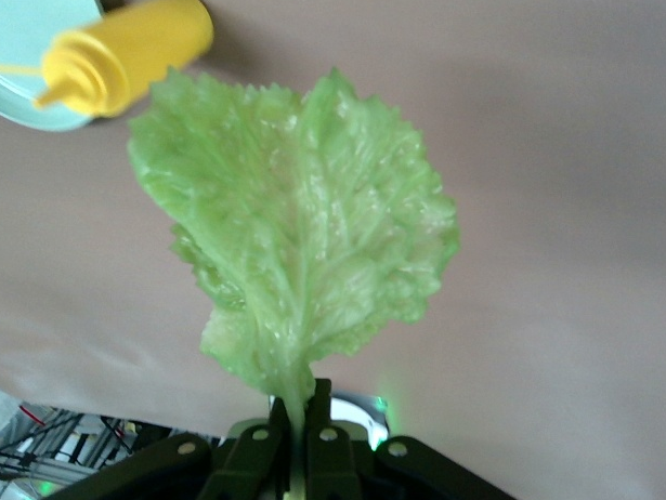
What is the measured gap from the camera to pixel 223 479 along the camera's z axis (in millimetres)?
91

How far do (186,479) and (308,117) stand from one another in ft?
0.352

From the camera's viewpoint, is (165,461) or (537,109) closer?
(165,461)

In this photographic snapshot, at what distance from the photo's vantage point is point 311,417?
0.130 meters

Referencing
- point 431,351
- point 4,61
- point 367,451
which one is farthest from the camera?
point 431,351

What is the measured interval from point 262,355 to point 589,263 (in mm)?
414

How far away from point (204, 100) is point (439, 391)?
587mm

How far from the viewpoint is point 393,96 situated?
35.6 cm

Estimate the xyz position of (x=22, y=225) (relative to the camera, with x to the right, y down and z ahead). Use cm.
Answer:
(-41.2, -3.2, 55.2)

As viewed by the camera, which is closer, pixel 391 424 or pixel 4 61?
pixel 4 61

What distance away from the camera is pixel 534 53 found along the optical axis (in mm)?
316

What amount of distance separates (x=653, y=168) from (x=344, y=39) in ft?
0.928

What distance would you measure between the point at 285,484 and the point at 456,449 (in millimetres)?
694

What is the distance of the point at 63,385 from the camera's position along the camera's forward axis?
0.844m

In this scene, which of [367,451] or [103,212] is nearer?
[367,451]

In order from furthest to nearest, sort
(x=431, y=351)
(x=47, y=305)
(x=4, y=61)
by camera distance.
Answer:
(x=47, y=305), (x=431, y=351), (x=4, y=61)

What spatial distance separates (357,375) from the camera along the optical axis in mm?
632

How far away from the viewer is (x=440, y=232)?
0.470ft

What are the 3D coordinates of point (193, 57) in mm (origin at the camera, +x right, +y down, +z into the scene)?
(-112, -154, 335)

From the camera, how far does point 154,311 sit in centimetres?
62.2

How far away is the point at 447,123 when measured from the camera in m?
0.363

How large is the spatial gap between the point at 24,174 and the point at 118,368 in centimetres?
40.1

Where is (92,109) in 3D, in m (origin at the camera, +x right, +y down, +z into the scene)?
(-0.141, -0.083, 0.246)
